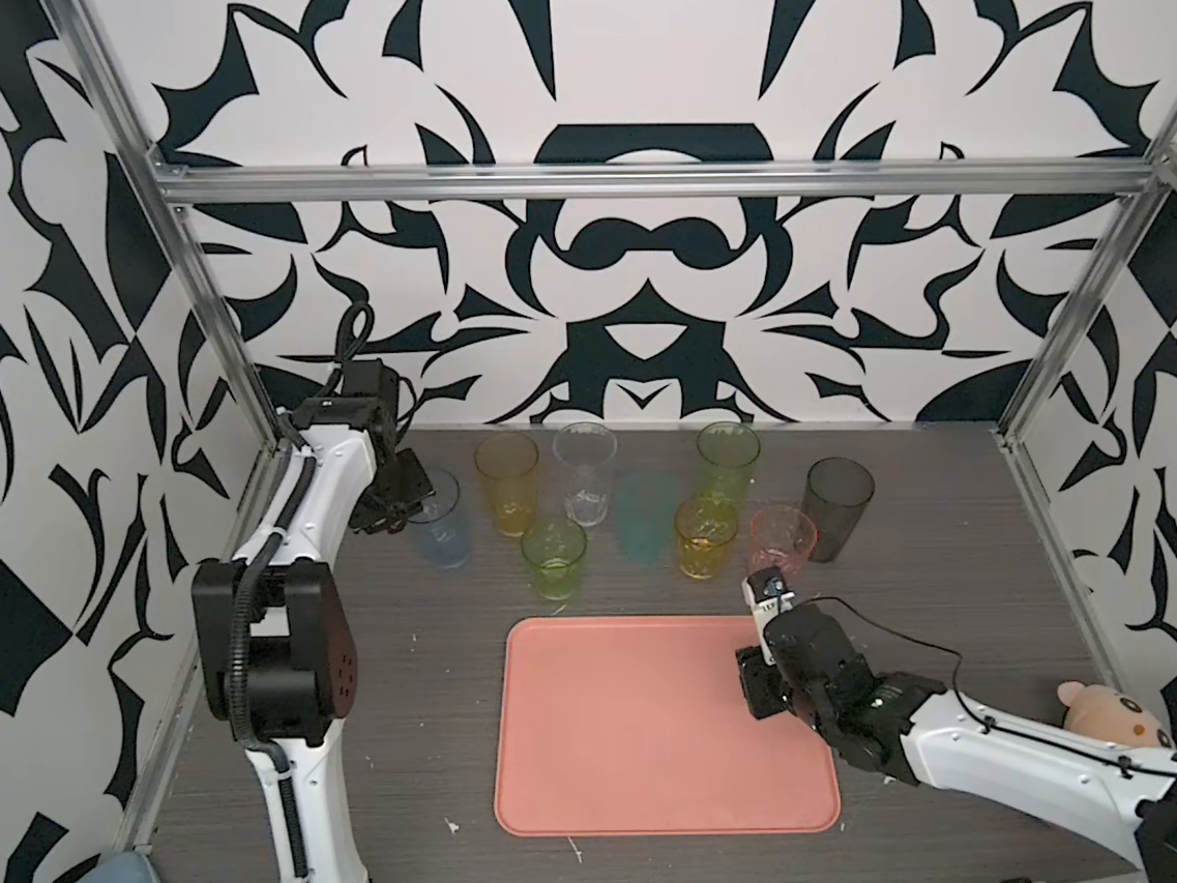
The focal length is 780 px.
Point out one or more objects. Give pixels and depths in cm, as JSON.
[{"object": "pink rectangular tray", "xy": [649, 734], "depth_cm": 91.3}, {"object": "orange translucent glass", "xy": [508, 459], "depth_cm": 101.6}, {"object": "clear glass", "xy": [585, 450], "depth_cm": 103.8}, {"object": "tall green glass", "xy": [729, 449], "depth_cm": 104.3}, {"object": "short green glass", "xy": [554, 551], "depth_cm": 106.7}, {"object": "dark grey glass", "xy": [837, 491], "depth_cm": 99.3}]
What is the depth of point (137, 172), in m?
0.929
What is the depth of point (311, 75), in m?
0.870
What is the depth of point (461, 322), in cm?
114.6
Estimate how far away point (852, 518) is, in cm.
100.7
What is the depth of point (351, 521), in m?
0.880
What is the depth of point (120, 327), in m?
0.918
